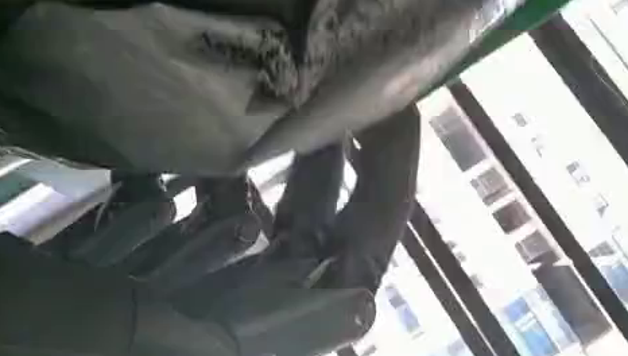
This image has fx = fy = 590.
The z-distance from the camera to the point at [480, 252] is 2.65 metres.
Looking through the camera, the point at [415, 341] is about 2.61 metres away.
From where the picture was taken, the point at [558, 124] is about 2.72 metres away.
